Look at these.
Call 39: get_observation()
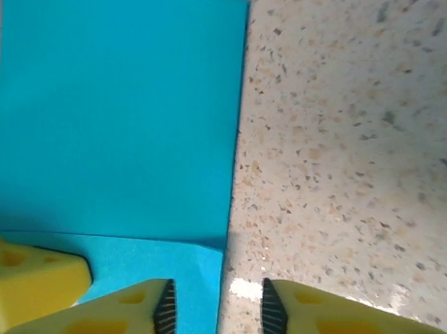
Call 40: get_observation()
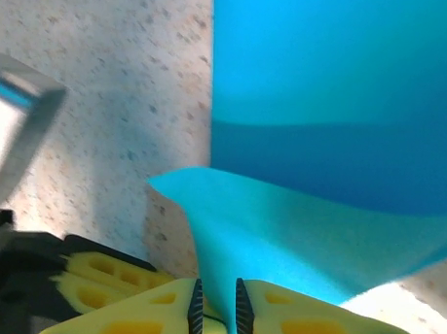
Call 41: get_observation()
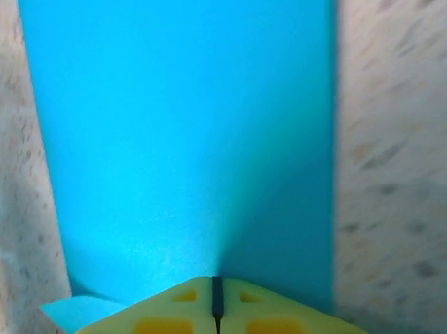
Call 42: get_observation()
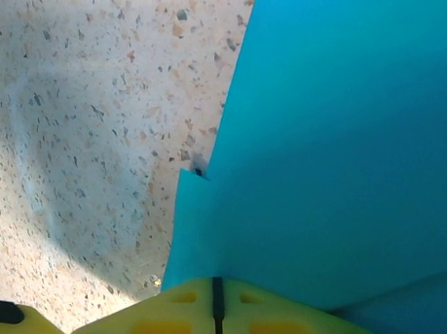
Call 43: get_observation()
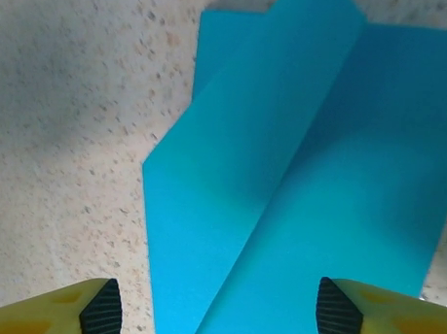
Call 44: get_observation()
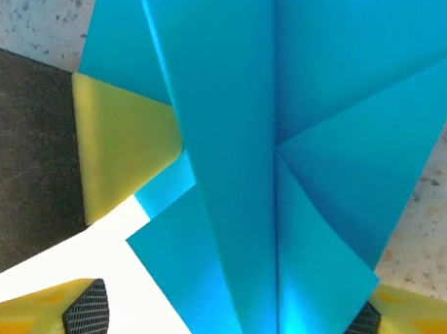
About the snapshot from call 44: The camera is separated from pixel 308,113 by 9.2 cm.
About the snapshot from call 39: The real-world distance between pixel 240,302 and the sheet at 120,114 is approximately 9.2 cm.
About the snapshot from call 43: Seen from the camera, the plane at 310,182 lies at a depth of 12.0 cm.
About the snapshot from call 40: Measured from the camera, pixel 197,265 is 15.0 cm away.
